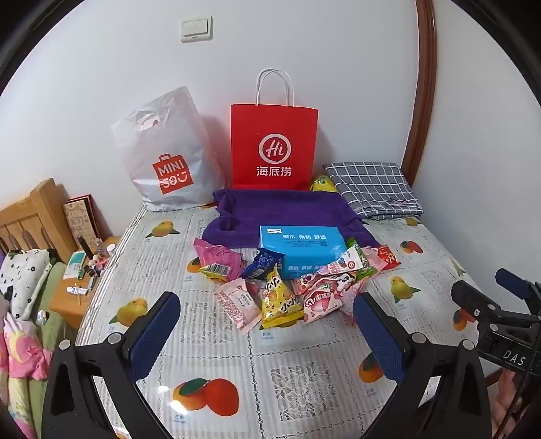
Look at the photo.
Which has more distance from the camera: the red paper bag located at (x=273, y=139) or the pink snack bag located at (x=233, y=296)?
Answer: red paper bag
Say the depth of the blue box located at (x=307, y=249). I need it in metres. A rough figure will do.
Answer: 0.34
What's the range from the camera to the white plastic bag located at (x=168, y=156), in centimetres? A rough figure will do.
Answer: 44
